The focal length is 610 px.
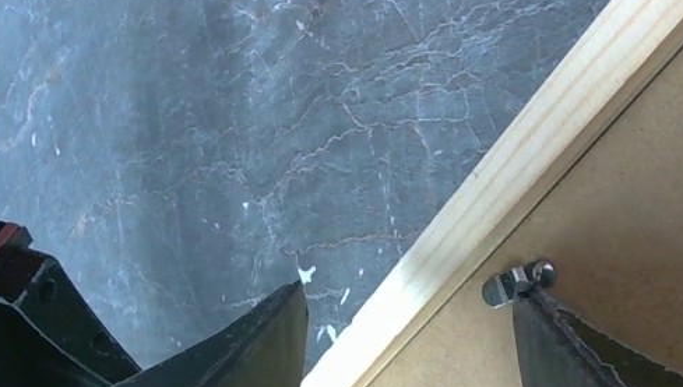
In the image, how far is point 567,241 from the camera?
5.53 inches

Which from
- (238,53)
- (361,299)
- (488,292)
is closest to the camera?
(488,292)

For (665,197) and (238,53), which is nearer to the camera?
(665,197)

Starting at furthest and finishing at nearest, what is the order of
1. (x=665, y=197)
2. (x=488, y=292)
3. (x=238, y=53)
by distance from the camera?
(x=238, y=53), (x=488, y=292), (x=665, y=197)

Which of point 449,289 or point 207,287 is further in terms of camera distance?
point 207,287

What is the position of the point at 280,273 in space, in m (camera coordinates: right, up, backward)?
(-0.024, -0.032, -0.245)

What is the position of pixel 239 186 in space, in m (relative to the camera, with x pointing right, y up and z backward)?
(-0.042, 0.003, -0.263)

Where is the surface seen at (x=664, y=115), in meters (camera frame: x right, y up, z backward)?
(0.069, 0.017, -0.123)

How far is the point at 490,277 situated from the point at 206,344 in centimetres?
8.2

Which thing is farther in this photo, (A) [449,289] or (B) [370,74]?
(B) [370,74]

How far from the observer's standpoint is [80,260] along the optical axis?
0.410 m

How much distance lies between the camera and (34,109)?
0.453m

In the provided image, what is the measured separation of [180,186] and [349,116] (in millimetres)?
125

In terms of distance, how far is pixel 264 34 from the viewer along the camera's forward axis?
24.2cm

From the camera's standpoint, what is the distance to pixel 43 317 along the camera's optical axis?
212mm

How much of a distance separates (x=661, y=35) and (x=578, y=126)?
0.97 inches

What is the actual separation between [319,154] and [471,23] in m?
0.077

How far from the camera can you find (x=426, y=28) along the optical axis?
18.1cm

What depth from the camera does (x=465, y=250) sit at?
0.157 metres

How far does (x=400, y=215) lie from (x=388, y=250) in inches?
0.51

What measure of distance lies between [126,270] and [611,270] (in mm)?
290

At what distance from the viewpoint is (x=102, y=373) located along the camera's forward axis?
0.231 meters

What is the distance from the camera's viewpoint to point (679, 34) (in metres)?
0.116
